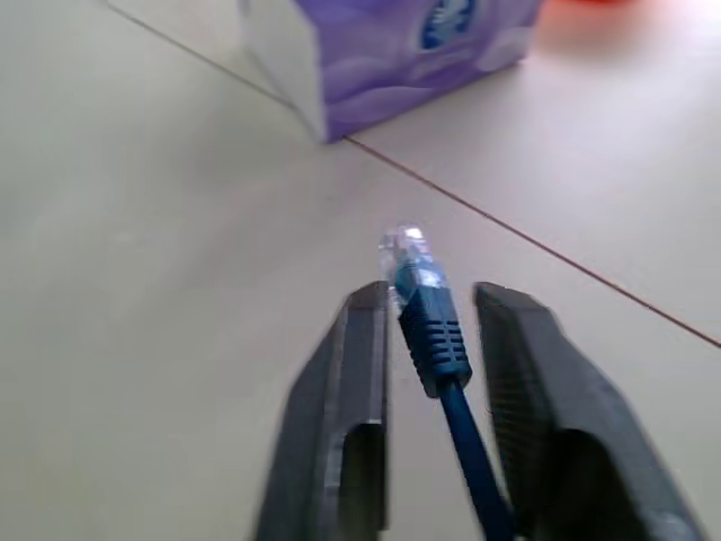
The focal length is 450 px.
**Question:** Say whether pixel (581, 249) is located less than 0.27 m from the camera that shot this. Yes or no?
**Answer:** Yes

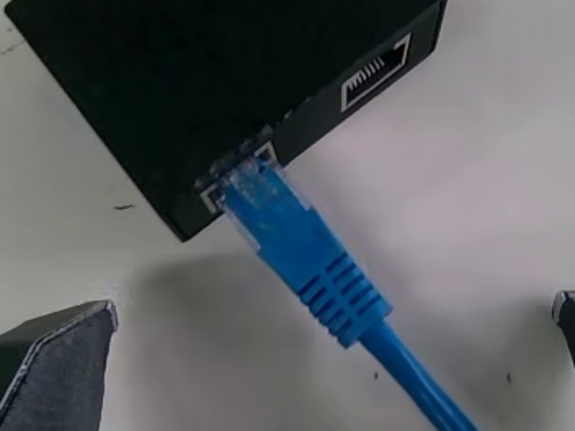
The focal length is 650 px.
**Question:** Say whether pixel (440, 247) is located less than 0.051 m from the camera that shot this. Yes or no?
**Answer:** No

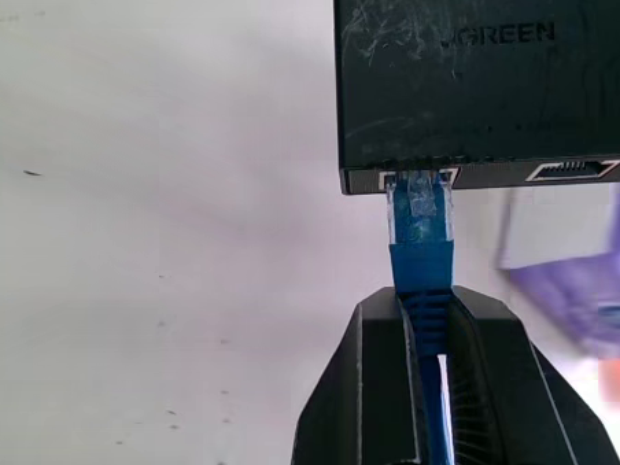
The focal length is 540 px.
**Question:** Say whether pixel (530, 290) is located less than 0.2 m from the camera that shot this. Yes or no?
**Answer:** No

